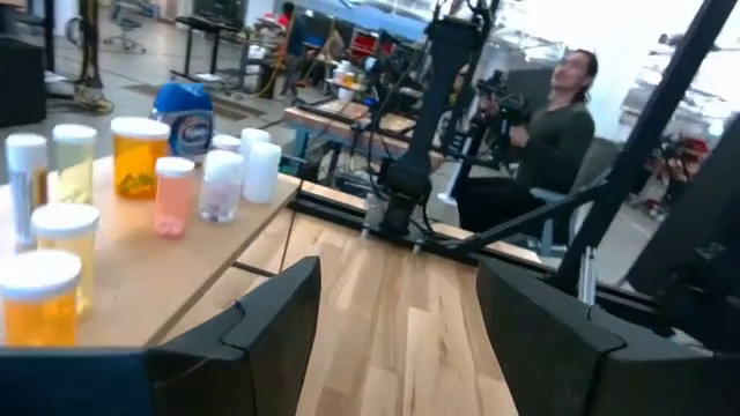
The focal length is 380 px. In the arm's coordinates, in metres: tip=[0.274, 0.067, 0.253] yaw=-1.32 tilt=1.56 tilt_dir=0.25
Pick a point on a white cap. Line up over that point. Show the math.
White cap: pixel (39, 276)
Going straight down, the gripper lands: below the image
Error right in the image ≈ -0.134 m
Error up in the image ≈ 0.033 m
Image right, in the arm's axes = (cos(yaw), sin(yaw)) = (cos(-1.32), sin(-1.32)) = (0.248, -0.969)
Image up, in the arm's axes = (-sin(yaw), cos(yaw)) = (0.969, 0.248)
Move = error right × image right + error up × image up = -0.134 × (0.248, -0.969) + 0.033 × (0.969, 0.248) = (-0.001, 0.138) m
New position = tip + move = (0.274, 0.067) + (-0.001, 0.138) = (0.273, 0.205) m
Distance to move = √((-0.001)² + 0.138²) = 0.138 m
Lined up before moving (within 0.02 m)? 0.138 ≥ 0.02, so no
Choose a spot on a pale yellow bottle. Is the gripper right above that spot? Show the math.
Pale yellow bottle: pixel (65, 221)
Going straight down, the gripper lands: below the image
Error right in the image ≈ -0.157 m
Error up in the image ≈ 0.077 m
Image right, in the arm's axes = (cos(yaw), sin(yaw)) = (cos(-1.32), sin(-1.32)) = (0.248, -0.969)
Image up, in the arm's axes = (-sin(yaw), cos(yaw)) = (0.969, 0.248)
Move = error right × image right + error up × image up = -0.157 × (0.248, -0.969) + 0.077 × (0.969, 0.248) = (0.036, 0.171) m
New position = tip + move = (0.274, 0.067) + (0.036, 0.171) = (0.310, 0.238) m
Distance to move = √(0.036² + 0.171²) = 0.175 m
Lined up (within 0.02 m)? 0.175 ≥ 0.02, so no
